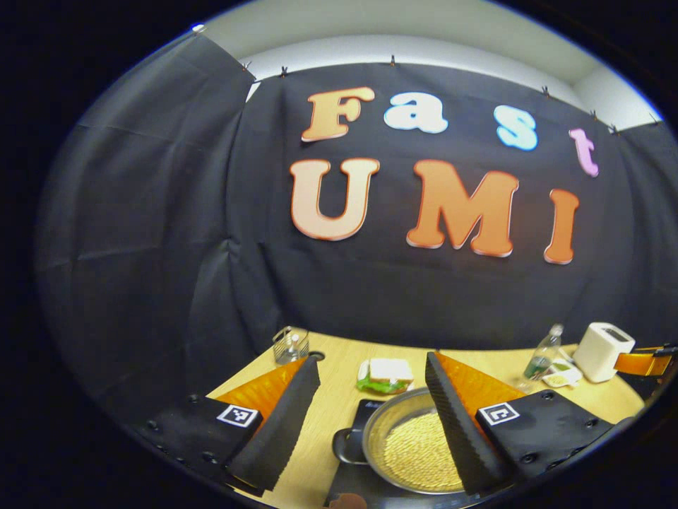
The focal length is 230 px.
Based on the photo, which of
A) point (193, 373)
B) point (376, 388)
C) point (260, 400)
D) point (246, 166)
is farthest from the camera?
point (246, 166)

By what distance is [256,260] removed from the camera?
79.7cm

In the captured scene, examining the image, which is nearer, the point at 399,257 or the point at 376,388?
the point at 376,388

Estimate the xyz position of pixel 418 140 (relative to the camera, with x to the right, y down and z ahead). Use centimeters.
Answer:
(23.5, -40.5, 58.6)

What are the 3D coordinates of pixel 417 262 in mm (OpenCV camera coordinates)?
(228, 27, 626)

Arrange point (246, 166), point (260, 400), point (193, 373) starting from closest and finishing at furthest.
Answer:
point (260, 400), point (193, 373), point (246, 166)

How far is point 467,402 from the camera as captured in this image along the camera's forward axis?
0.066 m

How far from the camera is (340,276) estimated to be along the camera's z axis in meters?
0.693

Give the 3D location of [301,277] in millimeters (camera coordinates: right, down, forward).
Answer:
(-122, 85, 728)

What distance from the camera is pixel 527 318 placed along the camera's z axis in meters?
0.561

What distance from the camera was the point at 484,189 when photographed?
1.748 ft

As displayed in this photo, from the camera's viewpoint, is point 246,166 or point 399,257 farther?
point 246,166

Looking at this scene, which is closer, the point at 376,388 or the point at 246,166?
the point at 376,388

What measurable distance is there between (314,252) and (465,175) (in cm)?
53.3

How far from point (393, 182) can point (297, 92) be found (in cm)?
64.8

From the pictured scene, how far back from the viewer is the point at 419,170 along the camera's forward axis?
0.582 metres

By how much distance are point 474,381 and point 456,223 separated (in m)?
0.585

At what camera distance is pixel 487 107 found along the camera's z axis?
1.634 ft

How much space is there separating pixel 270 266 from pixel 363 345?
0.442m

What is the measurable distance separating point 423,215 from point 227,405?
0.634 m

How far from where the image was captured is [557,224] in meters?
0.469

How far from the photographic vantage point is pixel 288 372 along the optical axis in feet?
0.365

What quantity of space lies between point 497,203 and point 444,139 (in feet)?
0.911
